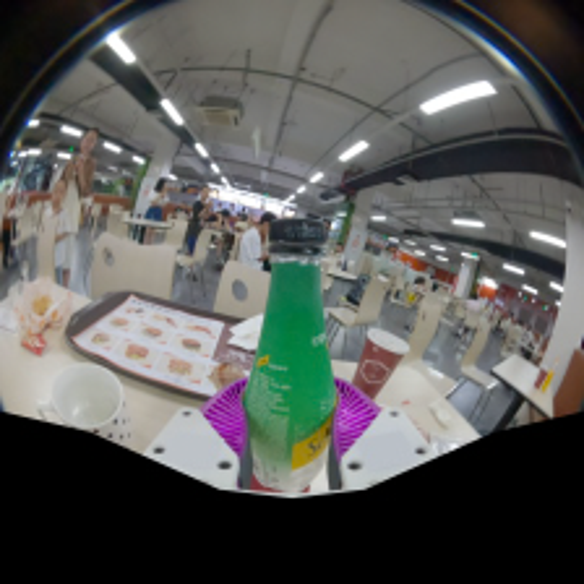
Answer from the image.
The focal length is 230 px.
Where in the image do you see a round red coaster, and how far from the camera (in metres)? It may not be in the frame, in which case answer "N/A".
N/A
Find the tall bottle. Give the pixel, then the depth in metres. It may not be in the frame, in which case answer "N/A".
(290, 366), 0.1 m
Do you see a printed paper sheet anywhere?
Yes.
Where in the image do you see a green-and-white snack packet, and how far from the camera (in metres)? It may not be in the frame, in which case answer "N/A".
N/A
